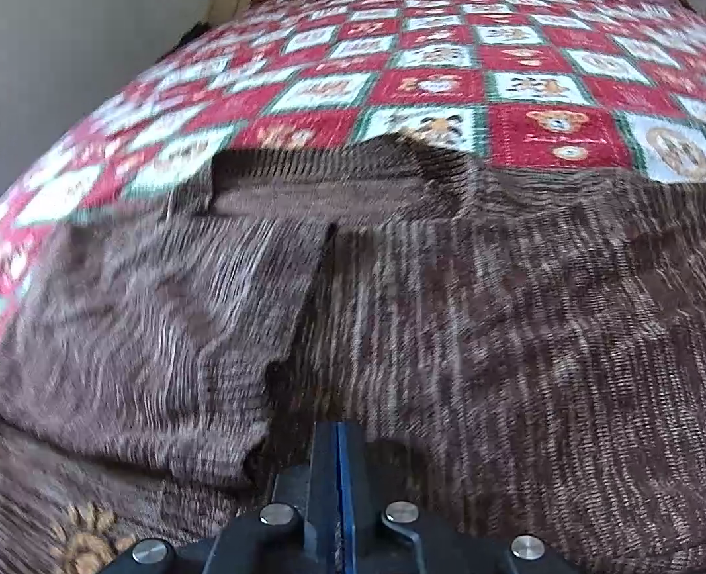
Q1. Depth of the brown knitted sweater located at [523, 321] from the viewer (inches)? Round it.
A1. 5 in or so.

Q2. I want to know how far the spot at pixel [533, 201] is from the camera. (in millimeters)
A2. 185 mm from the camera.

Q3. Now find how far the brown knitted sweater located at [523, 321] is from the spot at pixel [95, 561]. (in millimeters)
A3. They're about 188 mm apart.

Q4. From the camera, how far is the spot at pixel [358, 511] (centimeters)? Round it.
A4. Close to 7 cm.

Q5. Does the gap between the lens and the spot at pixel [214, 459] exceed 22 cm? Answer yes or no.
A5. No.

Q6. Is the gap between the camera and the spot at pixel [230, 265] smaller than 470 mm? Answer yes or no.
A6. Yes.

